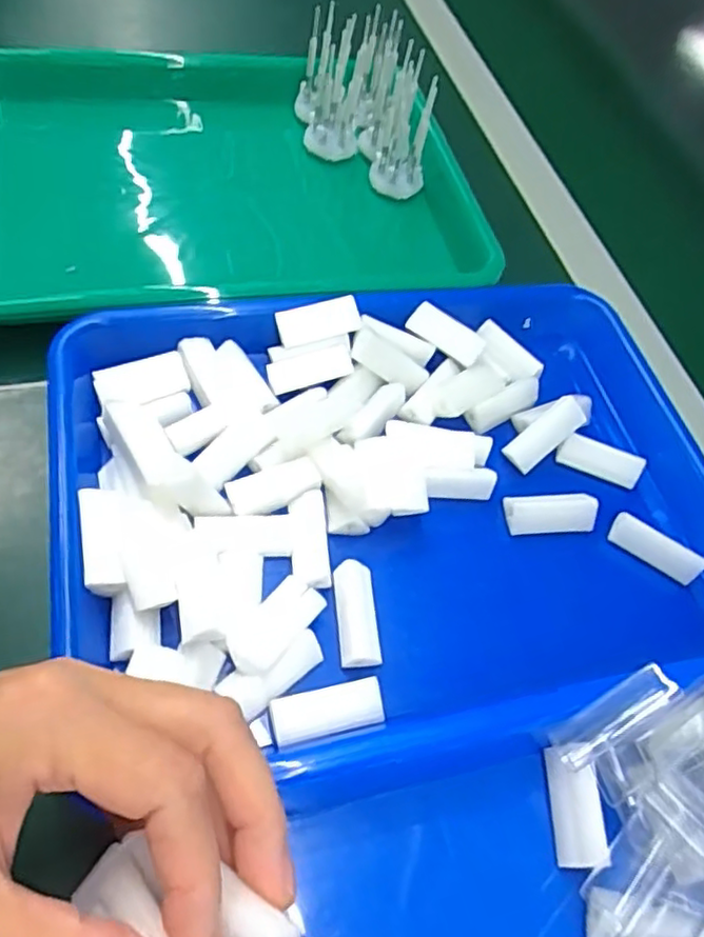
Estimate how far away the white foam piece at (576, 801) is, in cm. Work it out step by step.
Endpoints: (555, 747), (570, 869)
Actual span ≈ 5.0 cm
Apparent span = √((570 − 555)² + (869 − 747)²) = 123 px
Focal length ≈ 670 px
Depth = focal length × actual span ÷ apparent span = 670 × 5.0 ÷ 123 = 27.2 cm
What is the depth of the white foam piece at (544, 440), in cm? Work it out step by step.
Endpoints: (511, 463), (581, 403)
Actual span ≈ 5.1 cm
Apparent span = √((581 − 511)² + (463 − 403)²) = 92 px
Depth = focal length × actual span ÷ apparent span = 670 × 5.1 ÷ 92 = 37.1 cm
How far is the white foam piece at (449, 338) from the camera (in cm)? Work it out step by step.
Endpoints: (413, 312), (480, 355)
Actual span ≈ 4.6 cm
Apparent span = √((480 − 413)² + (355 − 312)²) = 80 px
Depth = focal length × actual span ÷ apparent span = 670 × 4.6 ÷ 80 = 38.5 cm
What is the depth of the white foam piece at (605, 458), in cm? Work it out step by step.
Endpoints: (560, 446), (640, 477)
Actual span ≈ 4.8 cm
Apparent span = √((640 − 560)² + (477 − 446)²) = 86 px
Depth = focal length × actual span ÷ apparent span = 670 × 4.8 ÷ 86 = 37.4 cm
